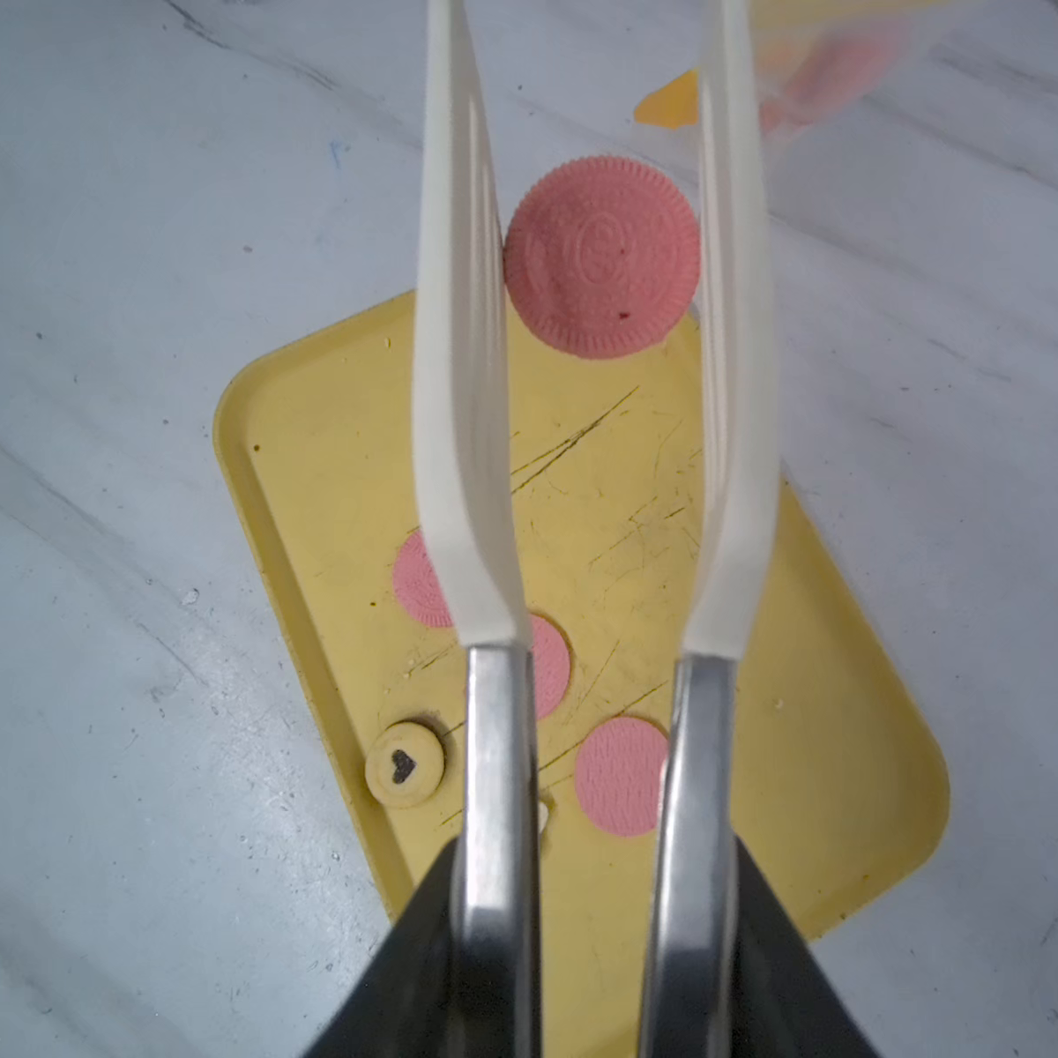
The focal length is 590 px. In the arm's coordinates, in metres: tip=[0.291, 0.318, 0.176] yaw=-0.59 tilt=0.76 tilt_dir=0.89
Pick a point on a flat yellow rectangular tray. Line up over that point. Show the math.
Flat yellow rectangular tray: pixel (824, 733)
Going straight down, the gripper lands at: (597, 866)
Error right in the image ≈ 0.111 m
Error up in the image ≈ 0.017 m
Image right, in the arm's axes = (cos(yaw), sin(yaw)) = (cos(-0.59), sin(-0.59)) = (0.831, -0.556)
Image up, in the arm's axes = (-sin(yaw), cos(yaw)) = (0.556, 0.831)
Move = error right * image right + error up * image up = 0.111 * (0.831, -0.556) + 0.017 * (0.556, 0.831) = (0.102, -0.048) m
New position = tip + move = (0.291, 0.318) + (0.102, -0.048) = (0.393, 0.270) m
Distance to move = sqrt(0.102^2 + (-0.048)^2) = 0.113 m
Already lined up (within 0.02 m)? 0.113 >= 0.02, so no
